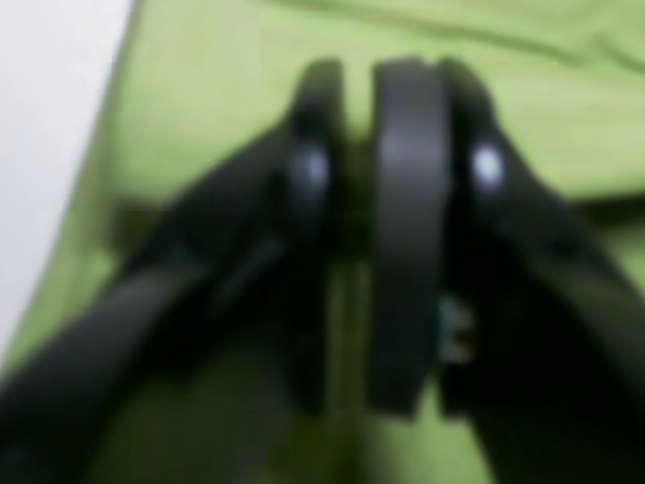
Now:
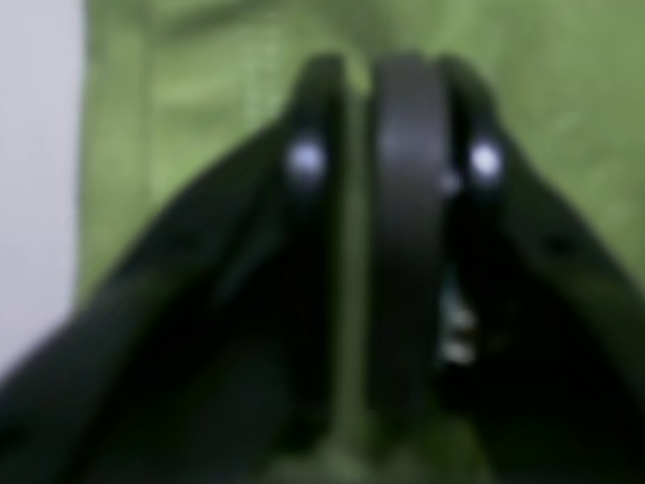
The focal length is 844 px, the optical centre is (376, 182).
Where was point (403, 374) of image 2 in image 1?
on the gripper
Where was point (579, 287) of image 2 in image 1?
on the gripper
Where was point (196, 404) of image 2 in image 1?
on the gripper
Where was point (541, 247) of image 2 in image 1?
on the gripper
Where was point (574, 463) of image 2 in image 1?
on the gripper
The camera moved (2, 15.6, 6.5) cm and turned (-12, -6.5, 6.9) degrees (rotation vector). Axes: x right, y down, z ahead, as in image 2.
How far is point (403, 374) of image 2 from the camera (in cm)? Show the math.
In image 1: it moves with the camera, so can't triangulate
Depth by eye: about 10.0 cm
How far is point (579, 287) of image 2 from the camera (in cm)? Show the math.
In image 1: it moves with the camera, so can't triangulate
Depth by eye: about 8.0 cm
